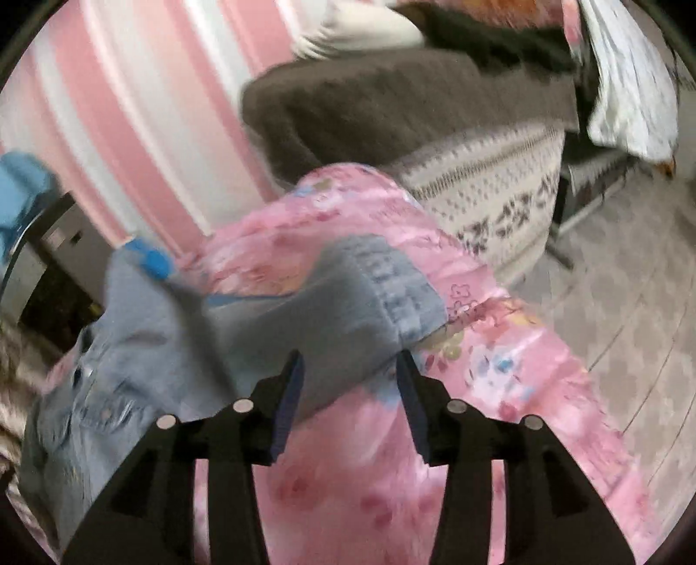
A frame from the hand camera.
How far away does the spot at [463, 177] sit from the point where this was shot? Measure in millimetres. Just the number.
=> 454
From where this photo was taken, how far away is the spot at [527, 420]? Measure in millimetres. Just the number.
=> 59
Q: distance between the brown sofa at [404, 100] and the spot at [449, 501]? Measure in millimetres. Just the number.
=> 420
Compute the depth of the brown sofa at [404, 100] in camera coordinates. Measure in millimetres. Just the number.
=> 313
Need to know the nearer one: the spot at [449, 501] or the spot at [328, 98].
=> spot at [449, 501]
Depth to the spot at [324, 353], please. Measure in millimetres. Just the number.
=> 160
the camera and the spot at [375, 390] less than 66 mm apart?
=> no
